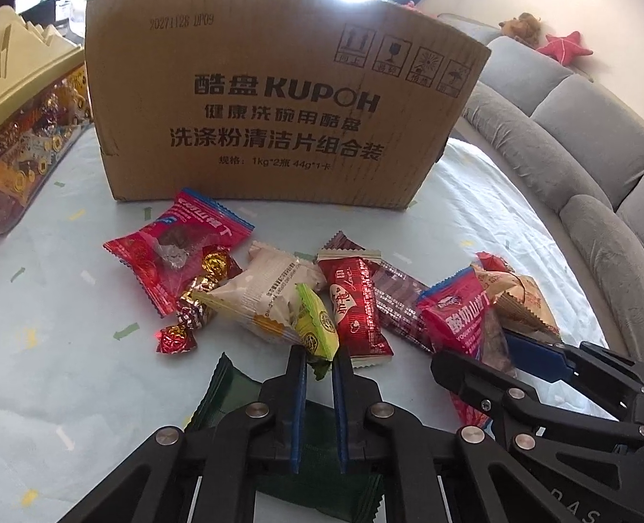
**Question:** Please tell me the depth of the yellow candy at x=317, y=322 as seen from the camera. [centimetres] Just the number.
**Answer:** 10.9

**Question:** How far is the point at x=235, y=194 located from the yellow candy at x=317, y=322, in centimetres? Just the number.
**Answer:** 12.5

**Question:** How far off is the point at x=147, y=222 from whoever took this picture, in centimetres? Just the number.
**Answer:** 17.1

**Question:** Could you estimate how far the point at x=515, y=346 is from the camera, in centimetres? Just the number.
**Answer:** 13.5

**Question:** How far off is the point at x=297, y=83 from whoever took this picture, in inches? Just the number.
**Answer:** 5.4

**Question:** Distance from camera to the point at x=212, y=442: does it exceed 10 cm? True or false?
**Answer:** false

